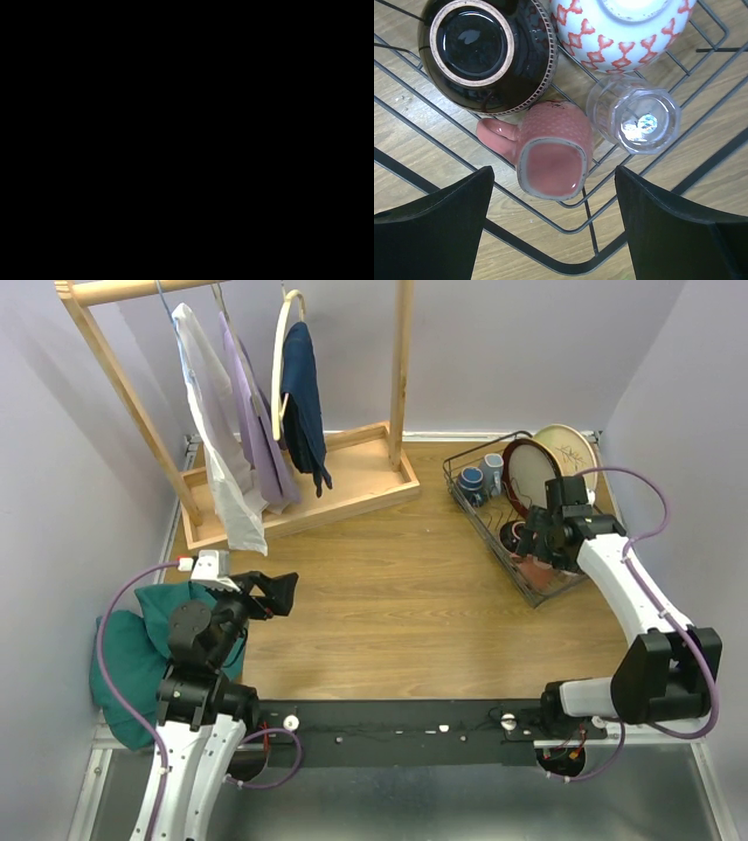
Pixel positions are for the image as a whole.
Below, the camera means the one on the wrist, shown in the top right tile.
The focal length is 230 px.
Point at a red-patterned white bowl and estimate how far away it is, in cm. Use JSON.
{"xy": [625, 30], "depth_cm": 15.5}
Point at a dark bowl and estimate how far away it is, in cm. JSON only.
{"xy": [485, 52], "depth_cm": 14.8}
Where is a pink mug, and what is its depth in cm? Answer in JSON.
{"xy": [550, 159], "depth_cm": 14.1}
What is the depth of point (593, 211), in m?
0.286
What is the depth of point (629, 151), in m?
0.160
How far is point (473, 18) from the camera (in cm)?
14.1
